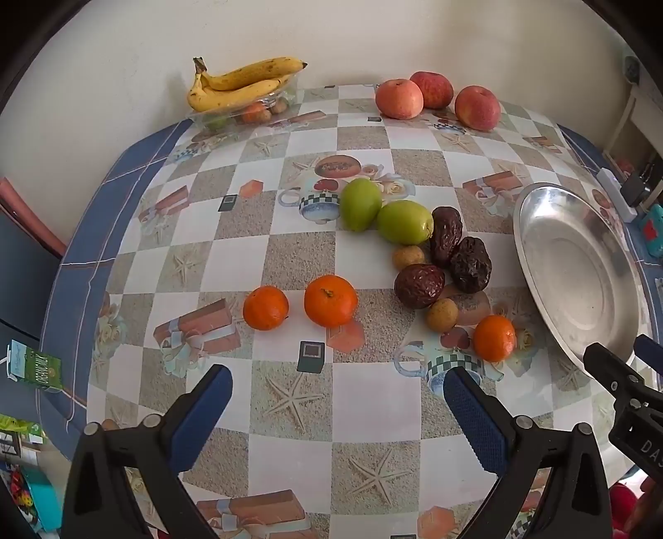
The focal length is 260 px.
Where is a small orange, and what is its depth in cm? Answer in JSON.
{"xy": [265, 309], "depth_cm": 18.2}
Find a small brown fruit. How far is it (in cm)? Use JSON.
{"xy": [443, 313], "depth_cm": 17.7}
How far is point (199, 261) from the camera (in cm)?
24.1
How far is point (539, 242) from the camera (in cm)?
21.4
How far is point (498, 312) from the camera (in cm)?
19.3
